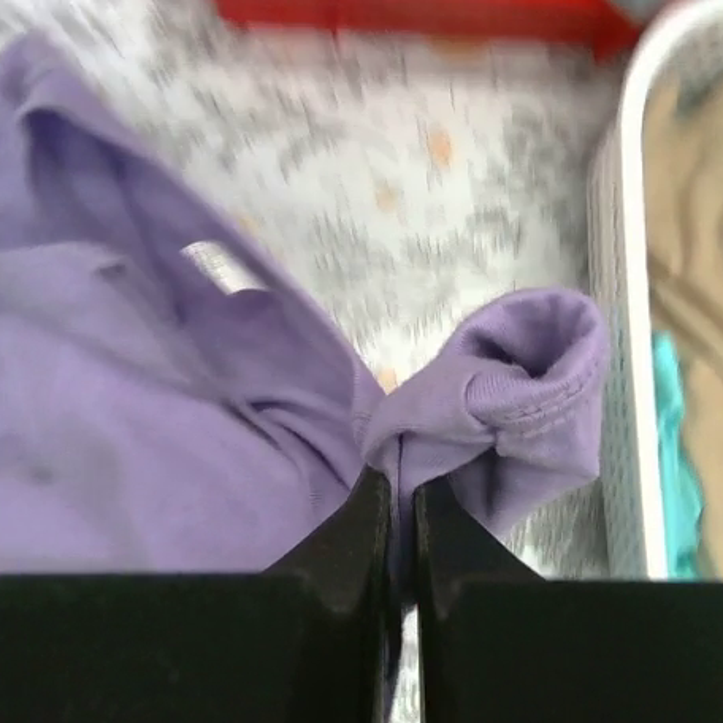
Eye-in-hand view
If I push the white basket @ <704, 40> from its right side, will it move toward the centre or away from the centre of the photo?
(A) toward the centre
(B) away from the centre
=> A
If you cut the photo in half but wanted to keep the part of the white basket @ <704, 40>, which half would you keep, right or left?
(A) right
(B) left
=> A
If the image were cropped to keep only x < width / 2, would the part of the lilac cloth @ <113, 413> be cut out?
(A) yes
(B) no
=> B
